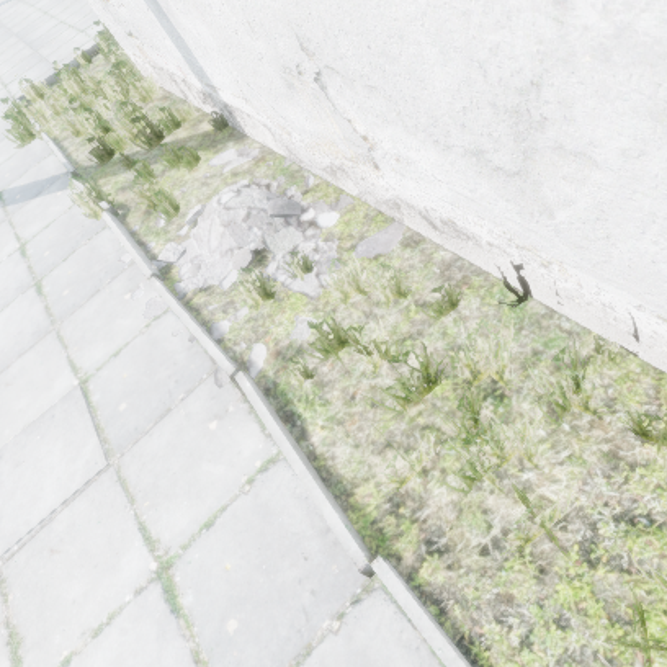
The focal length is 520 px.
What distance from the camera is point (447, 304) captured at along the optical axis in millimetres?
3407

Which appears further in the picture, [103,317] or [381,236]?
[103,317]

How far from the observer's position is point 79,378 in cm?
477

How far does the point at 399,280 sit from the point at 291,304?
0.99 m

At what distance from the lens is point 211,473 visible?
361cm

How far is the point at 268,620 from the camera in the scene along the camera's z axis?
9.64 feet

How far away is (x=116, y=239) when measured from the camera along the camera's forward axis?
230 inches

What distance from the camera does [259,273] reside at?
446 cm

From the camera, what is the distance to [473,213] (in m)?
3.05

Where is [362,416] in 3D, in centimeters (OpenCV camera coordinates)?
(19, 51, 335)

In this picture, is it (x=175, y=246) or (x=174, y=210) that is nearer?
(x=175, y=246)

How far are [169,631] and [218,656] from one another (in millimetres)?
369

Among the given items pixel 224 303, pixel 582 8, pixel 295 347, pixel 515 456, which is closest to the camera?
pixel 582 8

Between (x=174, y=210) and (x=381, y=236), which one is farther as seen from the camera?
(x=174, y=210)

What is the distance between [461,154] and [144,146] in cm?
550

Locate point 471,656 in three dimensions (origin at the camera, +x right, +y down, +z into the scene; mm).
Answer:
(637, 1452, 2445)

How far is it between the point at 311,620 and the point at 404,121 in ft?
8.96

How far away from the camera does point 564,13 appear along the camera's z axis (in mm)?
1549

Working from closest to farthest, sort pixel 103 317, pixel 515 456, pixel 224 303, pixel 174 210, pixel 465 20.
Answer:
pixel 465 20 → pixel 515 456 → pixel 224 303 → pixel 103 317 → pixel 174 210

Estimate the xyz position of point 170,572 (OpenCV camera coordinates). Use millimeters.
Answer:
(-960, 1423, 3350)

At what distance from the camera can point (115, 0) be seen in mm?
6111

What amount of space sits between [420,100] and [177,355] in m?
2.84

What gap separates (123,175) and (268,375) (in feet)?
13.8
